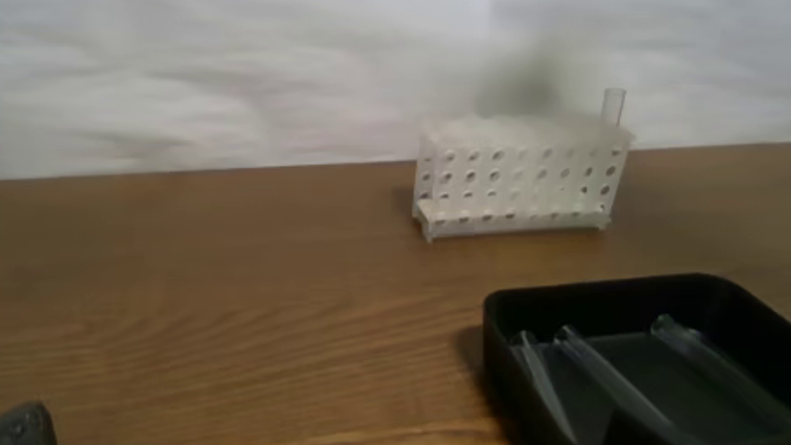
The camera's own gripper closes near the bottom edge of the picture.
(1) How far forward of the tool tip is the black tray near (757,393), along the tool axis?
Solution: About 7.8in.
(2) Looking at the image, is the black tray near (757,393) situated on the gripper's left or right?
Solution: Right.
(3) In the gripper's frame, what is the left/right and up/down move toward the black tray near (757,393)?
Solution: 10.2in right; 6.5in down.
